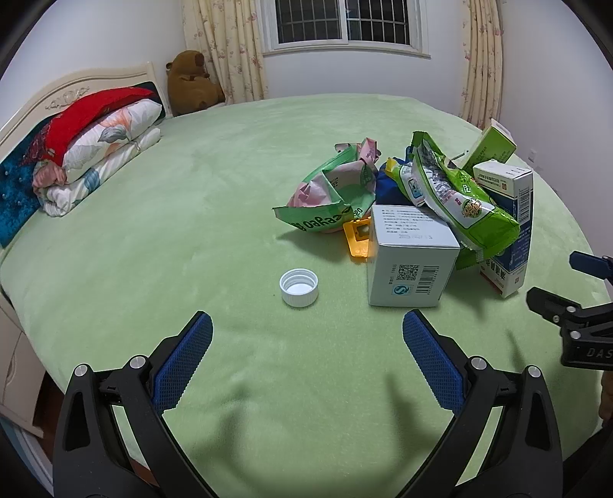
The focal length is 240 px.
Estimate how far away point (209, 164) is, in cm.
41.8
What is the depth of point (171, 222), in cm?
28.0
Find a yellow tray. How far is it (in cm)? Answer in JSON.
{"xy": [358, 242], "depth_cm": 22.7}
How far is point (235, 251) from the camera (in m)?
0.236
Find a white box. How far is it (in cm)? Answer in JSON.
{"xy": [412, 259], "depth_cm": 15.3}
